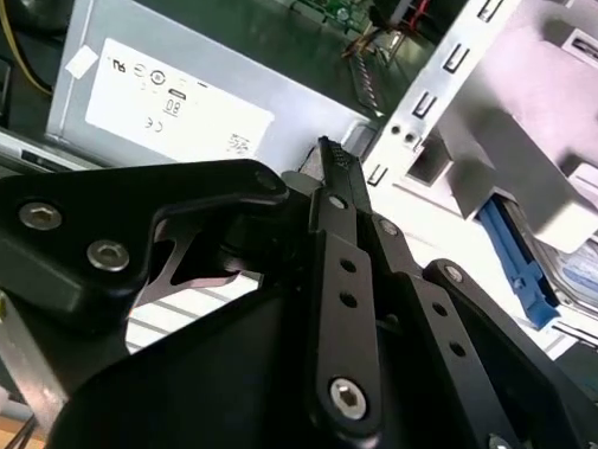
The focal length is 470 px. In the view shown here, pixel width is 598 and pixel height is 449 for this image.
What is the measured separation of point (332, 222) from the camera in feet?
0.38

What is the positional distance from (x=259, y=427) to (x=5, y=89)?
8.38 inches

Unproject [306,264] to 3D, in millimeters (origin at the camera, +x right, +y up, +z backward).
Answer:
(1, -8, -100)

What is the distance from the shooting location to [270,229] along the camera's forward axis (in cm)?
11.6

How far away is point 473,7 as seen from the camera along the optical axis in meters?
0.17

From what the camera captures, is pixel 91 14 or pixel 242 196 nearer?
pixel 242 196

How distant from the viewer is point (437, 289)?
0.347ft

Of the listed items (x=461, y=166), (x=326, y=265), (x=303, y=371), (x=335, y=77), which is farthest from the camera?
(x=461, y=166)

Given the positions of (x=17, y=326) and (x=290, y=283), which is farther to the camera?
(x=290, y=283)

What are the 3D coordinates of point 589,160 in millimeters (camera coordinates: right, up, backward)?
(236, 52, -376)

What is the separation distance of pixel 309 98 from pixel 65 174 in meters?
0.14

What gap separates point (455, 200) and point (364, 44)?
0.688ft

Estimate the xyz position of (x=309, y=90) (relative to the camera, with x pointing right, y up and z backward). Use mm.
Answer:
(5, 59, -204)

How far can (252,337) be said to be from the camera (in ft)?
0.27

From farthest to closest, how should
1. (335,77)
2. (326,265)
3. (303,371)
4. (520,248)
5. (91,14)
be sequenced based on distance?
(520,248) > (335,77) > (91,14) > (326,265) > (303,371)

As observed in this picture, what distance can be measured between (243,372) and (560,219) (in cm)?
23.3

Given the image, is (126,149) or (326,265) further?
(126,149)

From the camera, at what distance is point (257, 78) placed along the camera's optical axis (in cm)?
20.2

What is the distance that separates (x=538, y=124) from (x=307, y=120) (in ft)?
0.79

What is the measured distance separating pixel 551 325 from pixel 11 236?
0.28 meters

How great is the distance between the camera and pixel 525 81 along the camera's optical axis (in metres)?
0.34

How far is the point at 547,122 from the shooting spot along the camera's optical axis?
14.22 inches

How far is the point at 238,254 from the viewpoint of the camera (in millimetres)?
112
